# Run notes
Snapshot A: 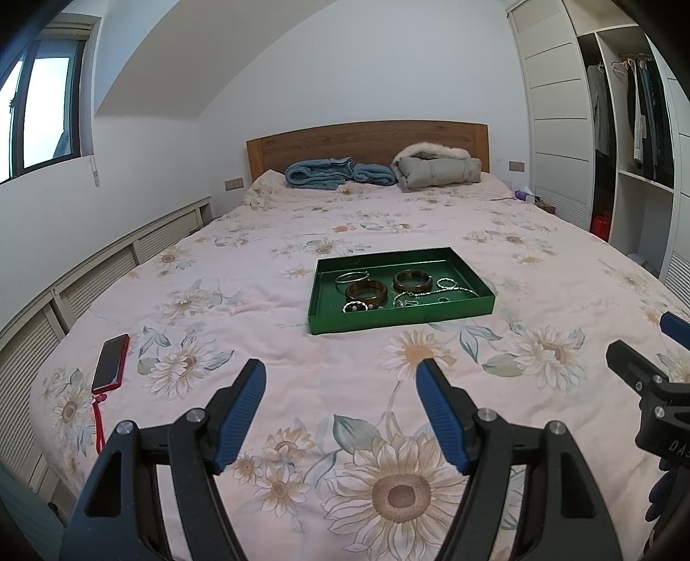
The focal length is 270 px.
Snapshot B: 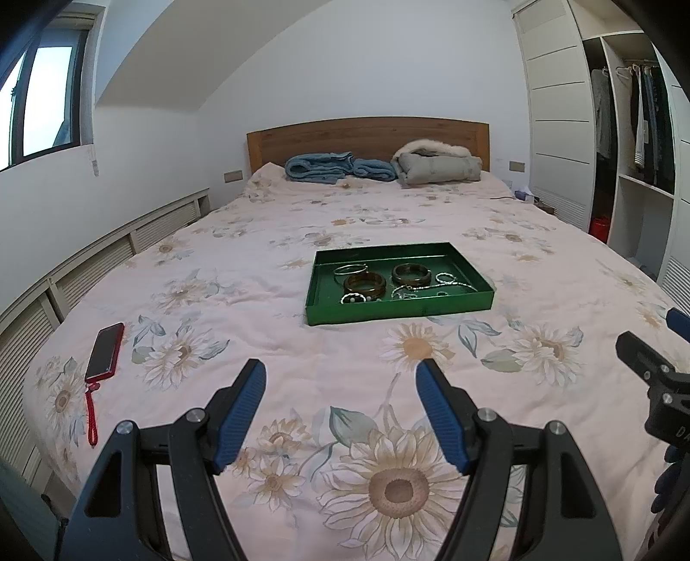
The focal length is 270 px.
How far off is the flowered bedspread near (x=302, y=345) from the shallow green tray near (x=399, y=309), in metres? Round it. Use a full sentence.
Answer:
The segment joining the shallow green tray near (x=399, y=309) and the flowered bedspread near (x=302, y=345) has a length of 0.15 m.
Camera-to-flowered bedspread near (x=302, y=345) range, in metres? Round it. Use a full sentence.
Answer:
The estimated depth of the flowered bedspread near (x=302, y=345) from the camera is 0.36 m.
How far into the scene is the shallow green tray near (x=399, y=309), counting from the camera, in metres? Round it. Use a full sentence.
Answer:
The distance between the camera and the shallow green tray near (x=399, y=309) comes out to 0.38 m.
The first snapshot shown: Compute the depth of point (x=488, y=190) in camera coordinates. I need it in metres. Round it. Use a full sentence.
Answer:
Point (x=488, y=190) is at a depth of 1.30 m.
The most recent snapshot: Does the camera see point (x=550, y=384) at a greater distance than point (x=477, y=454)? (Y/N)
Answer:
Y.
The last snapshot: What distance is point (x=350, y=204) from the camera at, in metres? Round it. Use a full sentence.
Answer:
Seen from the camera, point (x=350, y=204) lies at a depth of 1.11 m.
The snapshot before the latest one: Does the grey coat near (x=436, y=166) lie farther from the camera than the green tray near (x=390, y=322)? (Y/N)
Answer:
Y.
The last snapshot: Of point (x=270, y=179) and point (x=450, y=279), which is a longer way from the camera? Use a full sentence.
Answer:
Comparing point (x=270, y=179) with point (x=450, y=279), the object at greater depth is point (x=270, y=179).
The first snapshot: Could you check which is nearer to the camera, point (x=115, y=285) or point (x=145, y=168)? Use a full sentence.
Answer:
Looking at point (x=115, y=285) and point (x=145, y=168), what sits nearer the lens is point (x=115, y=285).
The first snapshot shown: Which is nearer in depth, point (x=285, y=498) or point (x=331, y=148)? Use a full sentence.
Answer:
Looking at point (x=285, y=498) and point (x=331, y=148), what sits nearer the lens is point (x=285, y=498).
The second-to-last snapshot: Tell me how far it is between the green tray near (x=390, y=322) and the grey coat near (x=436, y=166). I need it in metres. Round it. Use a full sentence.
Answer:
A straight line from the green tray near (x=390, y=322) to the grey coat near (x=436, y=166) would be 1.30 m long.
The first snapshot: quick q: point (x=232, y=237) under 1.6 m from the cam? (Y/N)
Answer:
Y.
